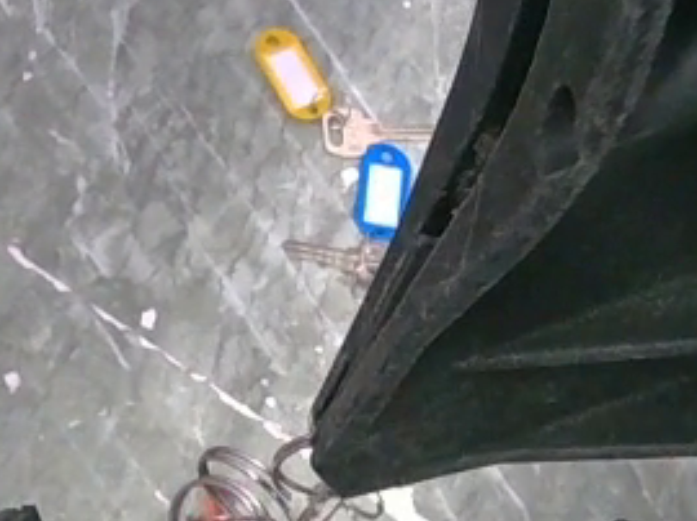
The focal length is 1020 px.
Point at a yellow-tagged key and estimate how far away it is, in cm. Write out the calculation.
Pixel: (290, 70)
Opposite edges: (266, 29), (319, 118)
Apparent size = √((319 − 266)² + (118 − 29)²) = 104 px
Real size ≈ 4.9 cm
Distance from the camera = focal length × real size ÷ apparent size = 1020 × 4.9 ÷ 104 = 48.1 cm
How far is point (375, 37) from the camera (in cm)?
47.2
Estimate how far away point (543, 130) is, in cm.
10.7
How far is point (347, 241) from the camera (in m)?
0.44
